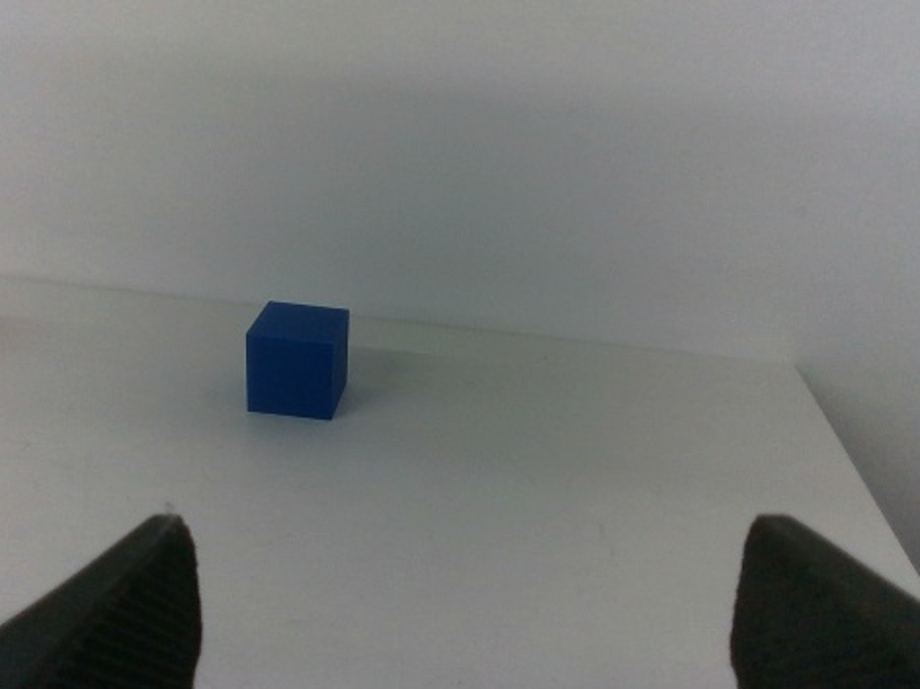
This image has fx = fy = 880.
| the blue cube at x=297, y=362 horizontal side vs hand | Left. |
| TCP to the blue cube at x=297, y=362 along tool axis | 36.6 cm. |
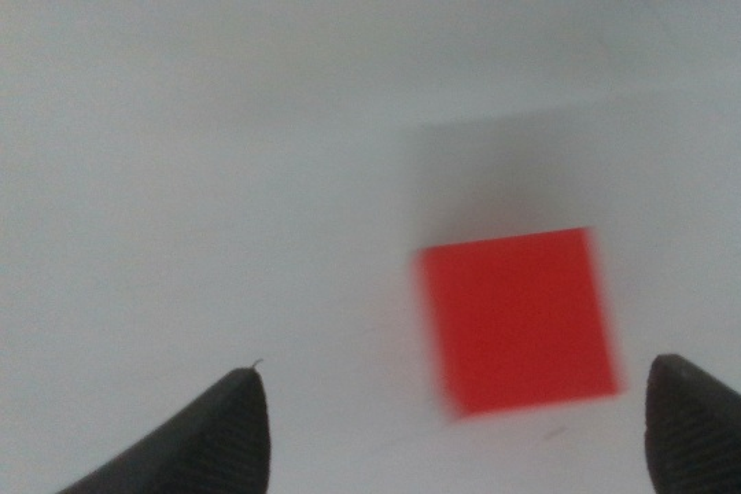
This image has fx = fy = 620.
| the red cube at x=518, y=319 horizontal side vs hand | Right. |
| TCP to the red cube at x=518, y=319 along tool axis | 6.5 cm. |
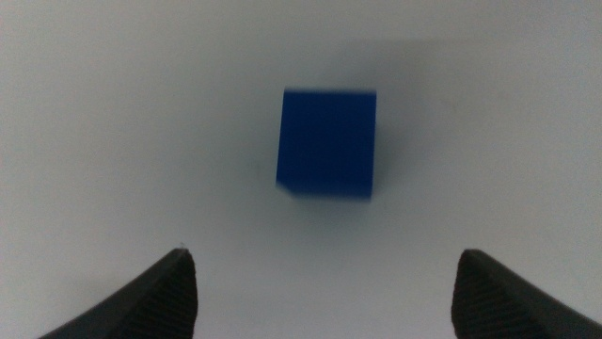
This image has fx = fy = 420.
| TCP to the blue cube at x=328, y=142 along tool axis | 11.0 cm. |
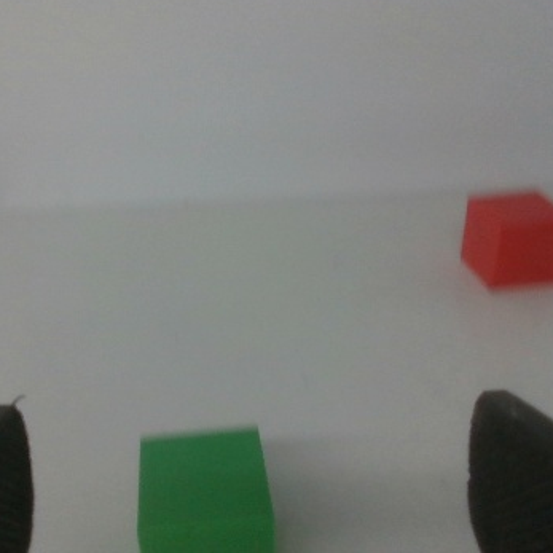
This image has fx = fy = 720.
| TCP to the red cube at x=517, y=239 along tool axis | 33.8 cm. |
